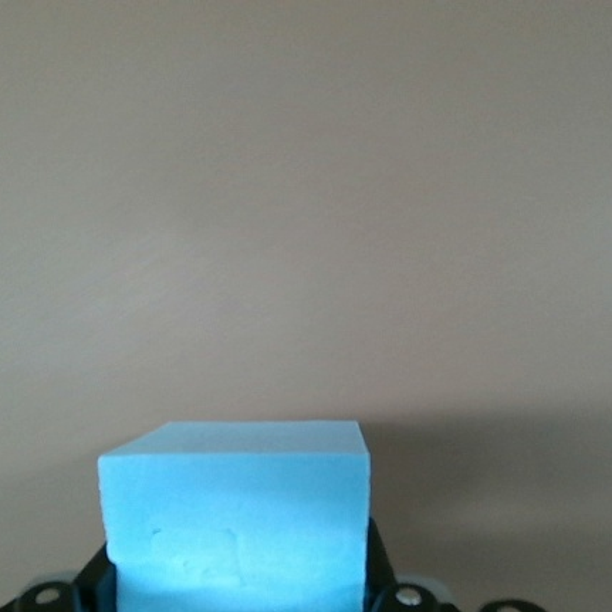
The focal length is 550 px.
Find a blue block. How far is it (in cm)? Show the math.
Position in the image: (236, 521)
Edge pixels: (108, 551), (365, 551)
Size in the image = 365 − 108 = 257 px
Actual size ≈ 6.0 cm
Distance = focal length × actual size / size in the image = 550 × 6.0 / 257 = 12.8 cm
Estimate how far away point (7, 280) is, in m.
0.211
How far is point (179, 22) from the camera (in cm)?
21.8
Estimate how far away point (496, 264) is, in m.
0.212
